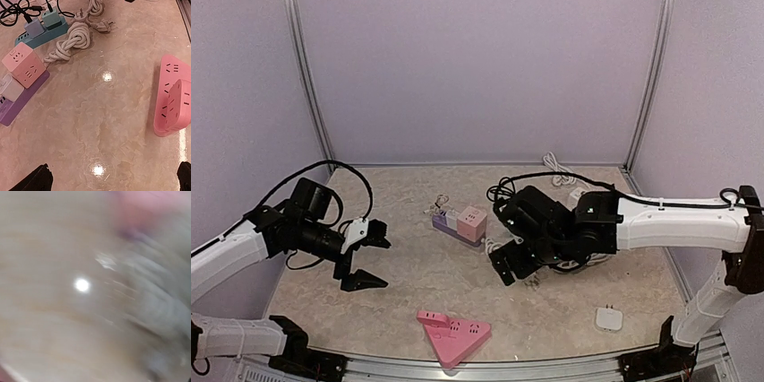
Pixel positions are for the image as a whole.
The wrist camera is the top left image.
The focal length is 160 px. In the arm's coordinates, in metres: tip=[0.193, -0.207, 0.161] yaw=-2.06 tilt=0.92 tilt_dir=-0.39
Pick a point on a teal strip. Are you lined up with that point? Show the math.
Teal strip: at (46, 31)
Where the gripper would land, going straight down: (126, 170)
Gap right in the image: about -0.180 m
Gap up in the image: about 0.317 m
Image right, in the arm's axes = (cos(yaw), sin(yaw)) = (cos(-2.06), sin(-2.06)) = (-0.470, -0.883)
Image up, in the arm's axes = (-sin(yaw), cos(yaw)) = (0.883, -0.470)
Move = gap right * image right + gap up * image up = -0.180 * (-0.470, -0.883) + 0.317 * (0.883, -0.470) = (0.365, 0.010) m
Goal = tip + move = (0.193, -0.207) + (0.365, 0.010) = (0.558, -0.197) m
Length of the move = sqrt(0.365^2 + 0.010^2) = 0.365 m
Lined up (within 0.02 m)? 0.365 >= 0.02, so no
